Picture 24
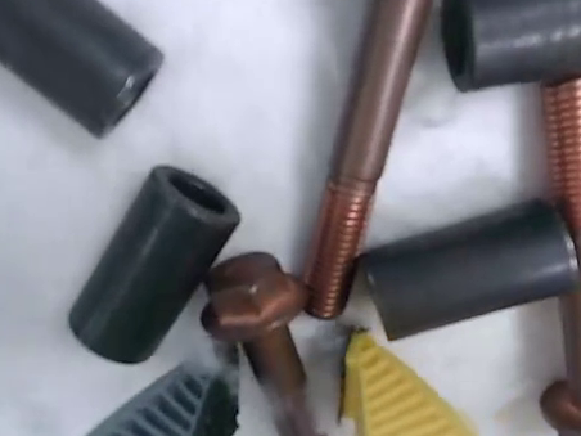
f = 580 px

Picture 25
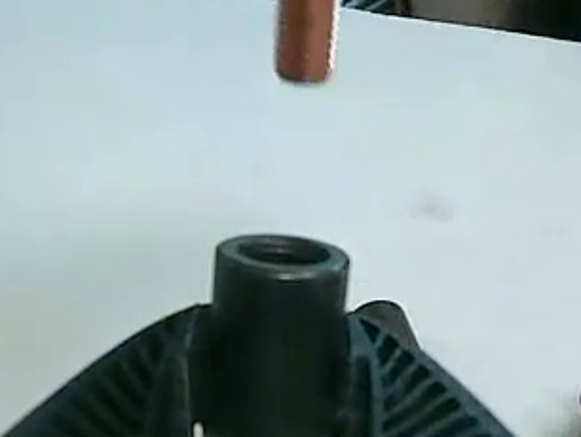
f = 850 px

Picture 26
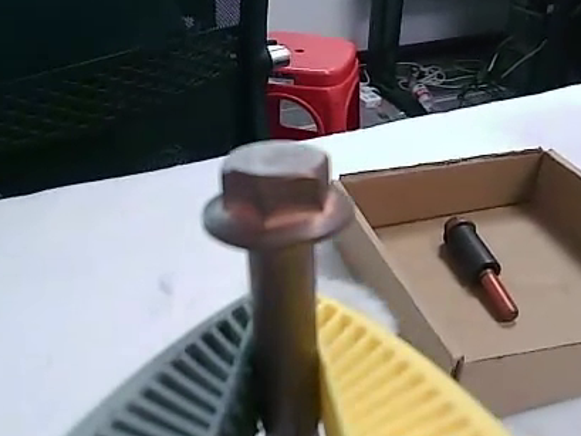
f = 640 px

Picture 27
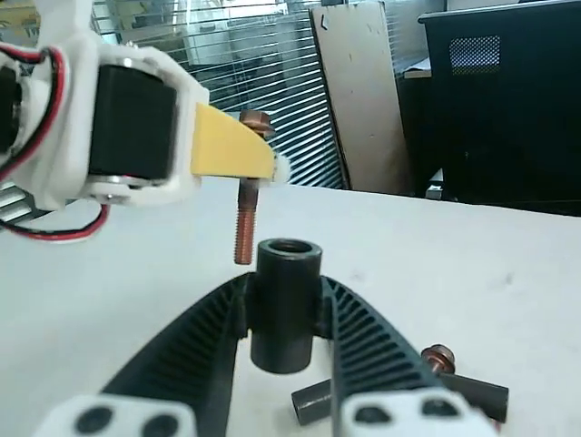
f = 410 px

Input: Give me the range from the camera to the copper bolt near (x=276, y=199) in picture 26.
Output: 9.2 cm.
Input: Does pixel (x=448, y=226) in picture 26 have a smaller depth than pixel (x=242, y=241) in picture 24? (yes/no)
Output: No.
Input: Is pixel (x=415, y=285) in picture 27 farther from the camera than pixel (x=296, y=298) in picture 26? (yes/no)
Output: Yes.
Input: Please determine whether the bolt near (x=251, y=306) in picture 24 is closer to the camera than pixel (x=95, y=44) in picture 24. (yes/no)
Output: No.
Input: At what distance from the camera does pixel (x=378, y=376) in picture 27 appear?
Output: 8.5 cm.
